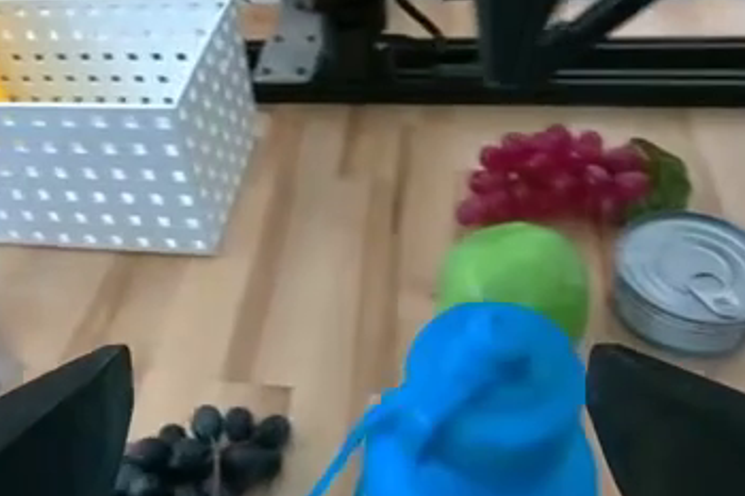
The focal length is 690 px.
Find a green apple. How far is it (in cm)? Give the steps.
Pixel: (516, 265)
Edge pixels: (446, 258), (587, 291)
Span in the image = sqrt((587 - 446)**2 + (291 - 258)**2) = 145 px
Actual span ~ 7.2 cm
Distance = focal length * actual span / span in the image = 690 * 7.2 / 145 = 34.3 cm
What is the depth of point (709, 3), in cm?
62.5
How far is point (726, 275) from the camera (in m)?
0.382
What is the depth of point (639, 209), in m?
0.430
